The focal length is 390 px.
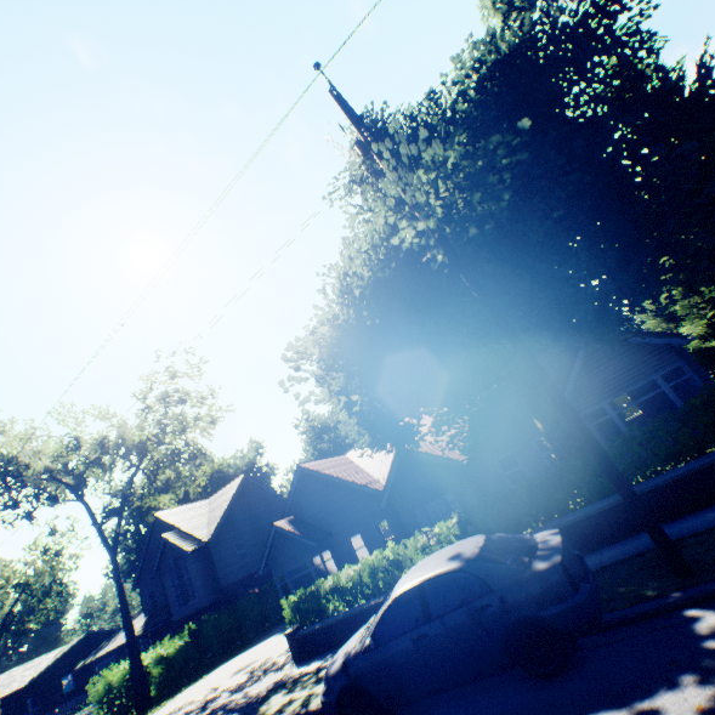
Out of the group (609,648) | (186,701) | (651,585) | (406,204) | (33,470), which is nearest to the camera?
(609,648)

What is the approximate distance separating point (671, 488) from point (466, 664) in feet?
18.6

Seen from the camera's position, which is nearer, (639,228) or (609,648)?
(609,648)

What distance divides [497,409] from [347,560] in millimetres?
12509

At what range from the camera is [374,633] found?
20.5 ft

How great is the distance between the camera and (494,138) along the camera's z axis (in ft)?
21.0

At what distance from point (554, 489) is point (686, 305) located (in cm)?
1391

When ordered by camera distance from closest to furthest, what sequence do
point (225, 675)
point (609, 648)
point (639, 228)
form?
point (609, 648), point (639, 228), point (225, 675)

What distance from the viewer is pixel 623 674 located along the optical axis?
446cm

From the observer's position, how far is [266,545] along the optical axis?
24025 mm

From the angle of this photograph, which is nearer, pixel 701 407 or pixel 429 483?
pixel 701 407

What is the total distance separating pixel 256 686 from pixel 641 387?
2583 cm

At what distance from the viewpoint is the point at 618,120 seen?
27.5ft

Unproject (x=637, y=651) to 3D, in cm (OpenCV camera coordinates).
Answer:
(337, 353, 472)

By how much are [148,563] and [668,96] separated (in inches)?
1656

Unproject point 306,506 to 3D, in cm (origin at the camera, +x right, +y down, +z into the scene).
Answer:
(-327, 956, 2489)

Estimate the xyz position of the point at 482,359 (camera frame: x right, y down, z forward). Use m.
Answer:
(3.23, 0.06, 10.08)

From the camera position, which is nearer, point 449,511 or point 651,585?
point 651,585

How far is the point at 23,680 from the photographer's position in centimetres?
4030

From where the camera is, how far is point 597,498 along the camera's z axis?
883 cm

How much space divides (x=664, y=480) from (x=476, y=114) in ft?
33.1

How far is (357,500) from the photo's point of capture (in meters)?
23.0

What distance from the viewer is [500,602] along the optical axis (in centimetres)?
541
